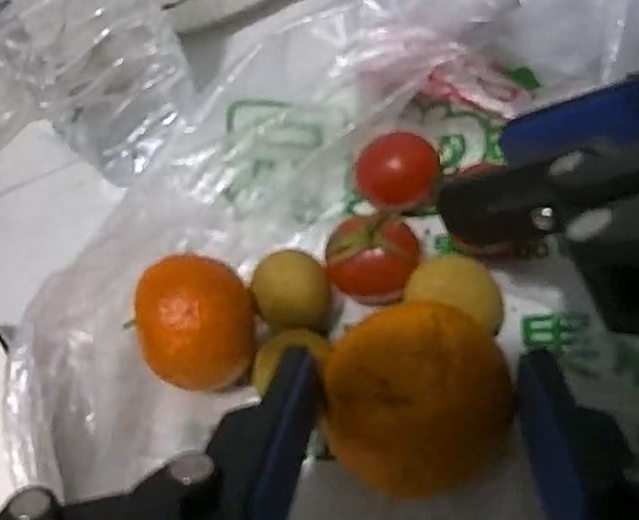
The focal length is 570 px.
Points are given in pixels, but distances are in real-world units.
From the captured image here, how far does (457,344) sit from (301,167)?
109mm

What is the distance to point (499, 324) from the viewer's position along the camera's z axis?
146 mm

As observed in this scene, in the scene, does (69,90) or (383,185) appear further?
(69,90)

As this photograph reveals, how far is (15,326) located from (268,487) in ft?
0.623

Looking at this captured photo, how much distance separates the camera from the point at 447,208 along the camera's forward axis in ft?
0.455

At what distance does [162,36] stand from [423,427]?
195mm

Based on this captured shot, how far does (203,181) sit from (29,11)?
0.096 metres

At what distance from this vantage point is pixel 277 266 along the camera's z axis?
0.160 meters

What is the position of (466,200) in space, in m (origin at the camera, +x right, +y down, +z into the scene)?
(0.035, -0.014, 0.132)

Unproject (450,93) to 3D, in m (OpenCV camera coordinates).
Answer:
(0.044, -0.057, 0.182)

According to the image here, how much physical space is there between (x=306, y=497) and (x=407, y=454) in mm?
53

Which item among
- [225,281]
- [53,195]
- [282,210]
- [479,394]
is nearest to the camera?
[479,394]

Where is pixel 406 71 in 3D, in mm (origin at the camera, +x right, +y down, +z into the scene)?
(27, -60, 170)

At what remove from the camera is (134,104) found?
22.2cm

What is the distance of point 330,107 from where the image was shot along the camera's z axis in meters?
0.190

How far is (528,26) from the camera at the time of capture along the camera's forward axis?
0.157 m

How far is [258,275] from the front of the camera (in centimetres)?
16.1

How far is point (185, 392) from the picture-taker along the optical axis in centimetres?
17.0

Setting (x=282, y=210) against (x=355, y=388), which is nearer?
(x=355, y=388)

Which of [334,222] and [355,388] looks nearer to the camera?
[355,388]

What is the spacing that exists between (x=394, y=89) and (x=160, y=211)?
87 millimetres

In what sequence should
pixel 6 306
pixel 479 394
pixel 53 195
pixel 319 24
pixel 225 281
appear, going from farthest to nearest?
1. pixel 53 195
2. pixel 6 306
3. pixel 319 24
4. pixel 225 281
5. pixel 479 394

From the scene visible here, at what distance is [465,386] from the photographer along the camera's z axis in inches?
4.02
